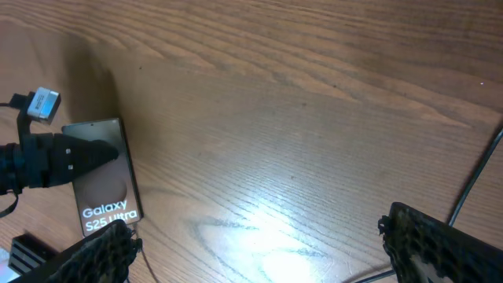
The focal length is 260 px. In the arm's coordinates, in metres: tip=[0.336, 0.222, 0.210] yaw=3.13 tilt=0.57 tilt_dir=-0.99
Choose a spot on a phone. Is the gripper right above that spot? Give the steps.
Phone: pixel (105, 189)
Spot straight below the gripper: (312, 176)
Error right in the image ~ -0.295 m
Error up in the image ~ -0.029 m
Image right, in the arm's axes = (cos(yaw), sin(yaw)) = (cos(3.13), sin(3.13)) = (-1.000, 0.012)
Image up, in the arm's axes = (-sin(yaw), cos(yaw)) = (-0.012, -1.000)
Move = error right * image right + error up * image up = -0.295 * (-1.000, 0.012) + (-0.029) * (-0.012, -1.000) = (0.295, 0.025) m
New position = tip + move = (0.336, 0.222) + (0.295, 0.025) = (0.631, 0.247) m
Length of the move = sqrt(0.295**2 + 0.025**2) = 0.296 m
Lined up (within 0.02 m)? 0.296 >= 0.02, so no
